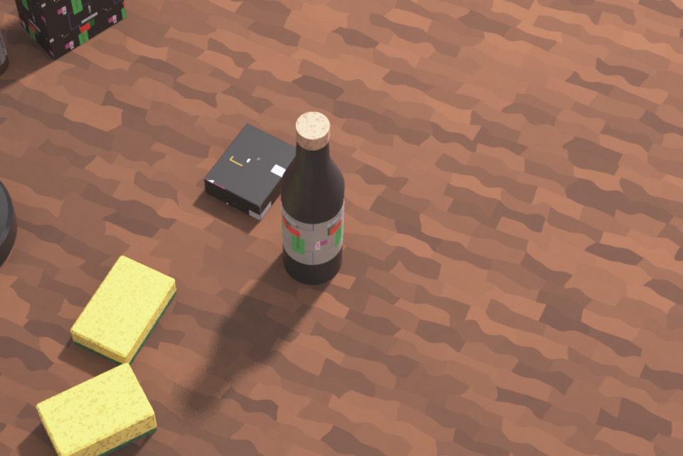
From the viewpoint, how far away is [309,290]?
1.487 m

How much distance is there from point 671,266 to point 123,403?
567 mm

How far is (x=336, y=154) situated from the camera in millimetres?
1575

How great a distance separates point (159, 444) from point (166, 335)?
0.381ft

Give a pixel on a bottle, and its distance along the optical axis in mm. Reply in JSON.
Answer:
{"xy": [312, 205], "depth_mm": 1370}

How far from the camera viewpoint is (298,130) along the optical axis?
51.48 inches

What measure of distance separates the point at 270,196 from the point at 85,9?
0.303 metres

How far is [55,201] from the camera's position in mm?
1538

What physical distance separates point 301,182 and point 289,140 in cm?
23.4

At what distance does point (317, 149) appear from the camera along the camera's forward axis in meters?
1.319

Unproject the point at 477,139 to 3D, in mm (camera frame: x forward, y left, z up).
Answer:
(1589, -146, 95)

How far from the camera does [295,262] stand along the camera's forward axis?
1.463 m

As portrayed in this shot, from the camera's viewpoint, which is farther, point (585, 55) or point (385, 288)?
point (585, 55)

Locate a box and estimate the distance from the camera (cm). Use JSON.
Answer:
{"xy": [250, 172], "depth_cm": 152.8}

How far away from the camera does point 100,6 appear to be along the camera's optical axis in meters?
1.624

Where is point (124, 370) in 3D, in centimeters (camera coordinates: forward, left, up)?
(139.4, 20.4, -13.4)

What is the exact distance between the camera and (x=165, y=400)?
1.421m

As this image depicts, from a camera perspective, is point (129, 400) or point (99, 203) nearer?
point (129, 400)

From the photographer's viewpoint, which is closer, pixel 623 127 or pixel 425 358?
pixel 425 358
